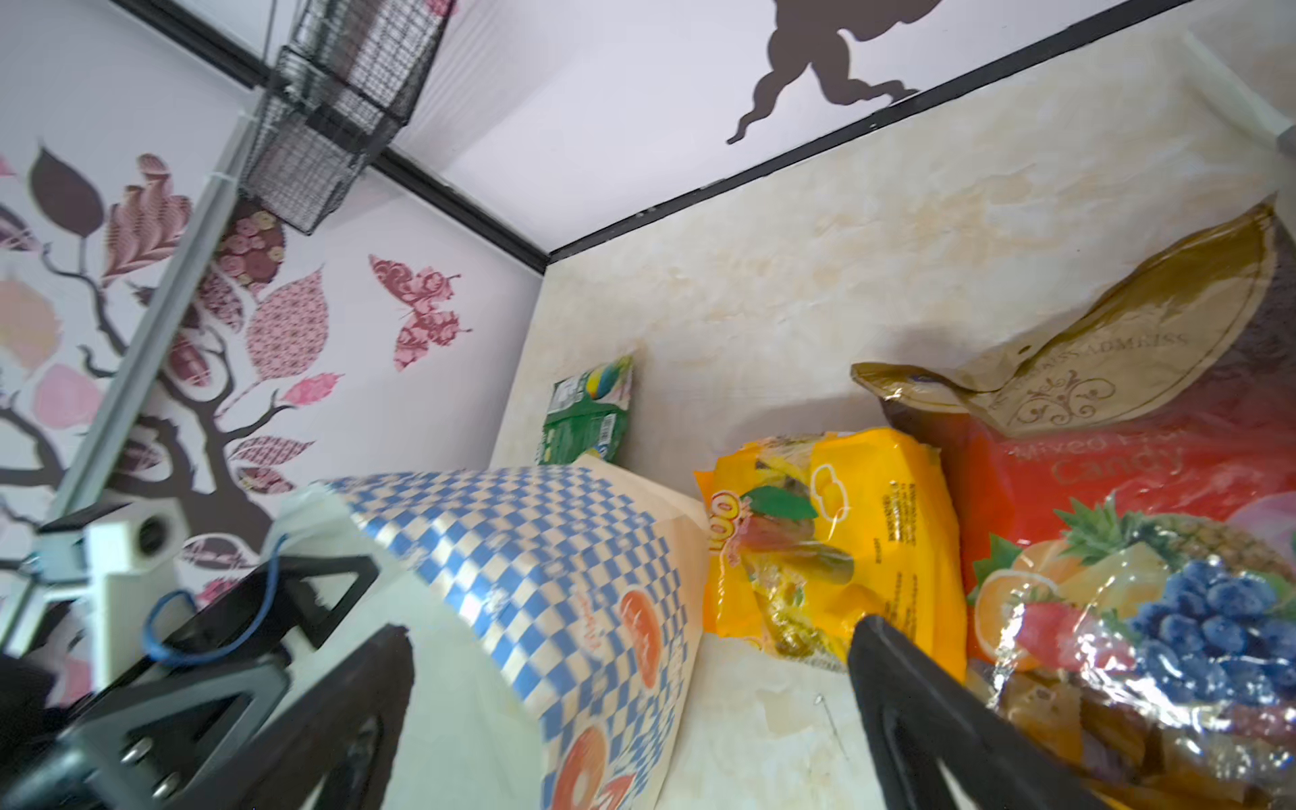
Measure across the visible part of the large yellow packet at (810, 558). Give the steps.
Real size ≈ 15.4 cm
Opposite edges: (710, 564), (958, 551)
Apparent size = √((958 − 710)² + (564 − 551)²) = 248 px
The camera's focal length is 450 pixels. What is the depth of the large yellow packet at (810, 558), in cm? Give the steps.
Depth = focal length × real size / apparent size = 450 × 15.4 / 248 = 27.9 cm
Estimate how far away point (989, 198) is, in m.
0.344
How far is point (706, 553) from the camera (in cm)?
38.3
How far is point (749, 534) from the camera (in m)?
0.322
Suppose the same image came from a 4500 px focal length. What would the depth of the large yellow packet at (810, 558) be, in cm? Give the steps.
Depth = focal length × real size / apparent size = 4500 × 15.4 / 248 = 279.4 cm
